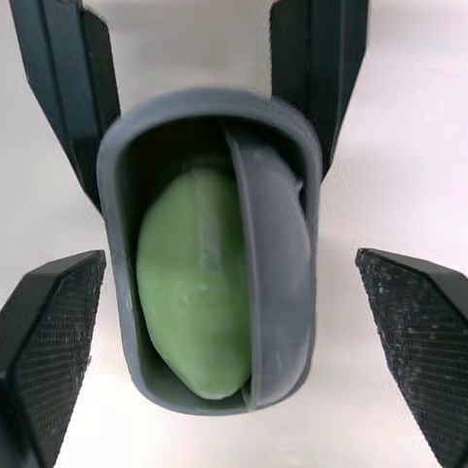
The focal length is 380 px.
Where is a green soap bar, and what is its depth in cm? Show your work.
Pixel: (194, 284)
Endpoints: (181, 174), (205, 398)
Apparent size = √((205 - 181)² + (398 - 174)²) = 225 px
Actual size ≈ 4.8 cm
Distance from the camera = focal length · actual size / apparent size = 380 · 4.8 / 225 = 8.1 cm
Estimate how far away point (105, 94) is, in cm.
8.7
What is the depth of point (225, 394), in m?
0.081
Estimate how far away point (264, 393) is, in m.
0.076
